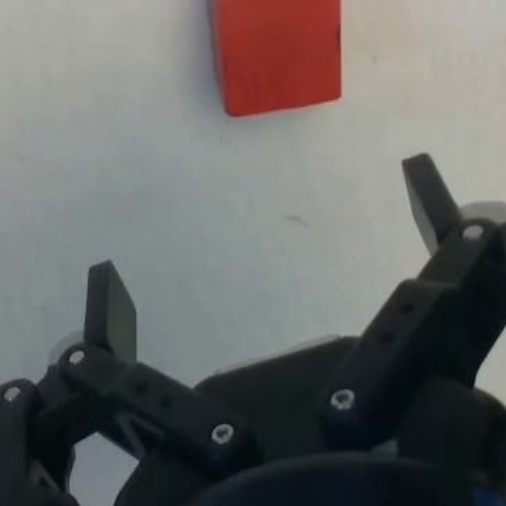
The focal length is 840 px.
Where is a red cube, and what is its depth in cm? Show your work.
Location: (277, 47)
Edge pixels: (215, 58), (339, 55)
Apparent span = √((339 − 215)² + (58 − 55)²) = 124 px
True span ≈ 5.0 cm
Depth = focal length × true span ÷ apparent span = 840 × 5.0 ÷ 124 = 33.9 cm
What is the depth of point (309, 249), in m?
0.462
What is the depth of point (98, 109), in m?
0.408
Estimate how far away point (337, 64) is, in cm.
34.5
